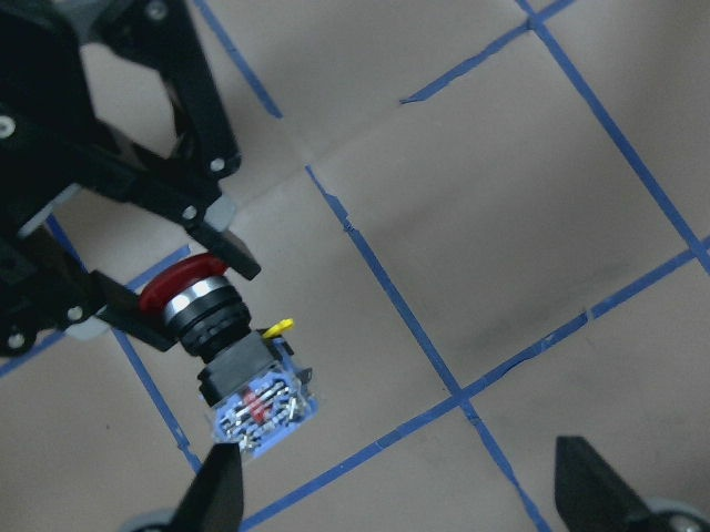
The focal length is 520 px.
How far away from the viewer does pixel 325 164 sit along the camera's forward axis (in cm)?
47.4

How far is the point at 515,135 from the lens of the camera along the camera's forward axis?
1.501 ft

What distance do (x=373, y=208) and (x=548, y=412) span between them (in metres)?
0.23

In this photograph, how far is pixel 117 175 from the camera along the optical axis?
0.16 m

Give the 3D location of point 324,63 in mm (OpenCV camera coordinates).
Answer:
(-30, -188, 478)

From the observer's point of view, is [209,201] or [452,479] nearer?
[209,201]

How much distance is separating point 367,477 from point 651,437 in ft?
0.81

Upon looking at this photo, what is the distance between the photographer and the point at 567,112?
45.4 centimetres

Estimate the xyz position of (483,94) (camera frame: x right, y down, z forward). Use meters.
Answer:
(0.112, -0.153, 0.461)

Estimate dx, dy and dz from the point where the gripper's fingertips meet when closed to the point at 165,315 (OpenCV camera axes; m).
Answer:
(-0.089, -0.038, 0.049)

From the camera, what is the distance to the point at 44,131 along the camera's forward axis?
140 mm

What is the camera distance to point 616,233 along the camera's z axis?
1.463ft

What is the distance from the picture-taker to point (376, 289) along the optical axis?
46.5 centimetres

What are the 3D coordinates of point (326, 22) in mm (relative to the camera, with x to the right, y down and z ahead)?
(-28, -226, 479)

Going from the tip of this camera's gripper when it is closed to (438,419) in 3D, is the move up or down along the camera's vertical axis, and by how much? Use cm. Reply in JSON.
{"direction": "down", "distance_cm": 7.8}

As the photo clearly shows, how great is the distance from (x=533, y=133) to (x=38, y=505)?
22.76 inches

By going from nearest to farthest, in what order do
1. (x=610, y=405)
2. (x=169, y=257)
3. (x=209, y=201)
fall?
(x=209, y=201)
(x=610, y=405)
(x=169, y=257)

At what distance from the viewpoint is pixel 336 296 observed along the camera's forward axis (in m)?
0.47

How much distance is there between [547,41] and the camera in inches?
18.02

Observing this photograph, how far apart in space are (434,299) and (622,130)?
0.22 m

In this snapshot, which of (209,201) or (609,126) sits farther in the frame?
(609,126)

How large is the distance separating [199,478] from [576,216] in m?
0.41

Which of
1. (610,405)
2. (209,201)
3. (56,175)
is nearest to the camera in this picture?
(56,175)

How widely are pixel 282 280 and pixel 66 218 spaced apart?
0.729 feet

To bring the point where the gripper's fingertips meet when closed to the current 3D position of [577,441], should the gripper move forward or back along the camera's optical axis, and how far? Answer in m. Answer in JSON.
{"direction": "back", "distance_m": 0.021}

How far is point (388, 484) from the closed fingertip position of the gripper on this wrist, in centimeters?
32.8
